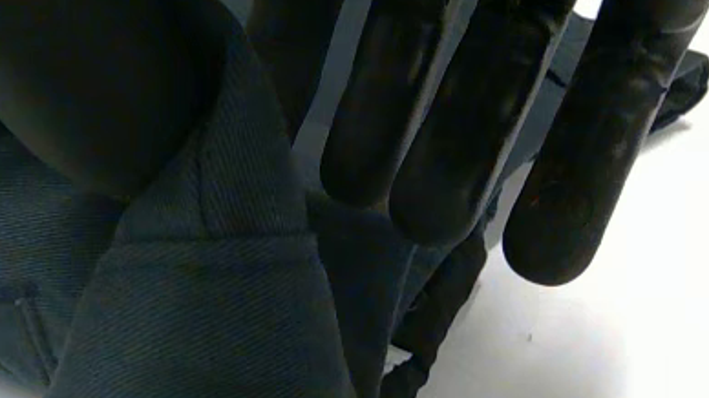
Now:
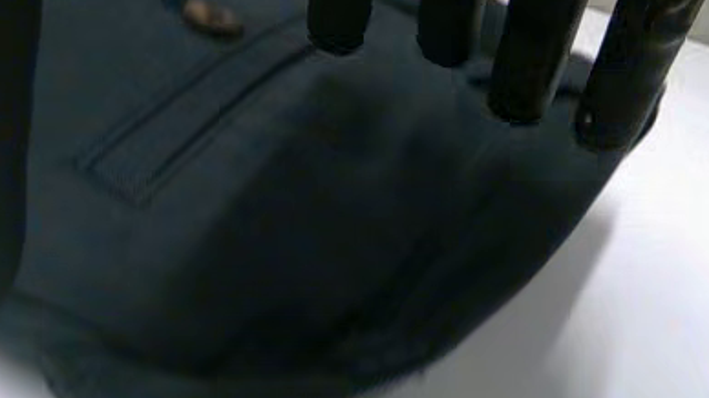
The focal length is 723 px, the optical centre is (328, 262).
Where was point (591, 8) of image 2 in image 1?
out of view
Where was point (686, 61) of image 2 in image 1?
out of view
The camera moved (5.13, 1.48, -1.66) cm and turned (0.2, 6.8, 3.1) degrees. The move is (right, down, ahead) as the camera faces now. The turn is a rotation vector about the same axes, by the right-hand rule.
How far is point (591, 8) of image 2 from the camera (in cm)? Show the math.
In image 1: out of view, so can't triangulate
Depth by eye ~ 61.9 cm
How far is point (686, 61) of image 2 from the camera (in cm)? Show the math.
In image 1: out of view, so can't triangulate
Depth by eye ~ 54.6 cm
